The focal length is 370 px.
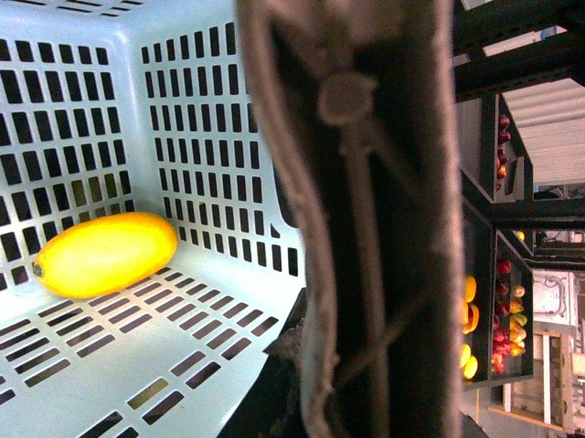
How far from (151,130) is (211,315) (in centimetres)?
16.4

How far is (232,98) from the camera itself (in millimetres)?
260

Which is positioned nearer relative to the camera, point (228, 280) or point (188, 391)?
point (188, 391)

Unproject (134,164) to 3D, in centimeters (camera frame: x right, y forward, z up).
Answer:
(-13.7, 31.6, 5.1)

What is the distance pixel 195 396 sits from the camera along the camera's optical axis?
8.39 inches

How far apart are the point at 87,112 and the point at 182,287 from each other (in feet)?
0.512

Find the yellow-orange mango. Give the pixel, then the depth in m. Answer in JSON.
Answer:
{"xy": [105, 254], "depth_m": 0.273}

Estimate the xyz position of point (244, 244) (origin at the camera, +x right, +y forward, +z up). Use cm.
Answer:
(-3.9, 30.3, -1.7)

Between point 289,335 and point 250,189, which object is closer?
point 289,335

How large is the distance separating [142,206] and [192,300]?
105 millimetres

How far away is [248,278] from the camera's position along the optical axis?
0.299 metres

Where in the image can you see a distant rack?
[494, 319]

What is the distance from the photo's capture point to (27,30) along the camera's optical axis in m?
0.240

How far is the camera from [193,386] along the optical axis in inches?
8.63

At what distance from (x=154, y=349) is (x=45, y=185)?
14.8cm

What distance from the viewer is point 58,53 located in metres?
0.256

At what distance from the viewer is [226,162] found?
0.939ft

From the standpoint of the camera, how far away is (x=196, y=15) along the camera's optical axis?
9.98 inches

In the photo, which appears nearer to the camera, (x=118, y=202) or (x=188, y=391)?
(x=188, y=391)
